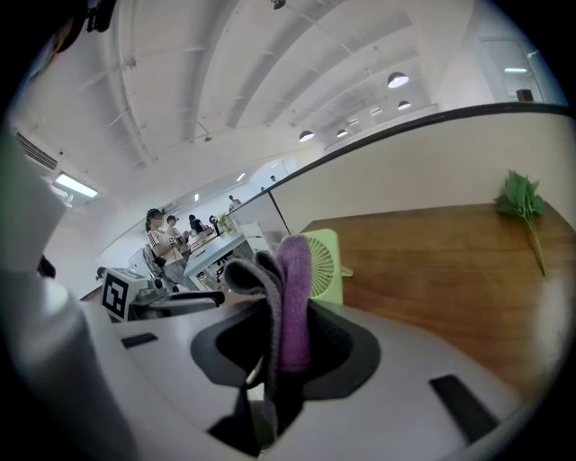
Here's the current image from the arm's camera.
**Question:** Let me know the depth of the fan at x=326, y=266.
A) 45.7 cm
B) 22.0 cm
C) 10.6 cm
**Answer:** B)

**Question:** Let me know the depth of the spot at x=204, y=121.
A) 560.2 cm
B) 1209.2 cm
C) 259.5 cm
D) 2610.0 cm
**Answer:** C)

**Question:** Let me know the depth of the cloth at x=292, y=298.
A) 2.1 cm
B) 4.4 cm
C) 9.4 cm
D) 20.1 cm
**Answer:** C)

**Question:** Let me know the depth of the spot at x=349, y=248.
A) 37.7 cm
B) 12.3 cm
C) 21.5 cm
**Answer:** A)

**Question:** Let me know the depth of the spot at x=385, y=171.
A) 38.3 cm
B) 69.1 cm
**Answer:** A)

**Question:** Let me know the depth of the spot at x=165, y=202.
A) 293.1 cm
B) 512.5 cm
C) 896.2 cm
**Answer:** A)

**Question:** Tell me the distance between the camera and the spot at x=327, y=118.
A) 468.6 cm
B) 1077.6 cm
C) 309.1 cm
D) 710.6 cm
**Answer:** A)

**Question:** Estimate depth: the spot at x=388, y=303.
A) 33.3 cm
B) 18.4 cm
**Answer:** B)

